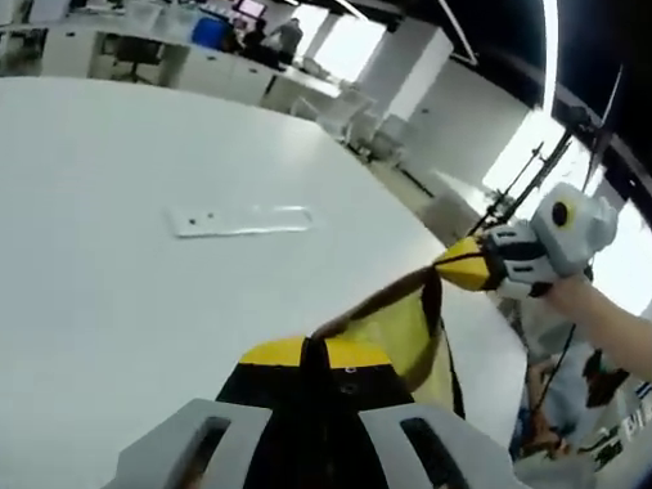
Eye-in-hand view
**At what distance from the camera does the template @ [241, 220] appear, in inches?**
16 inches

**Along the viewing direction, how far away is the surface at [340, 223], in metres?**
0.56 metres

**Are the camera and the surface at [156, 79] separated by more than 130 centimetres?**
yes

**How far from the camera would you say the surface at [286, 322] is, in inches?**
12 inches

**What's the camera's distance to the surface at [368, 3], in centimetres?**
385 centimetres

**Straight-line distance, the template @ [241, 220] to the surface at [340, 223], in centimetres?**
23 centimetres

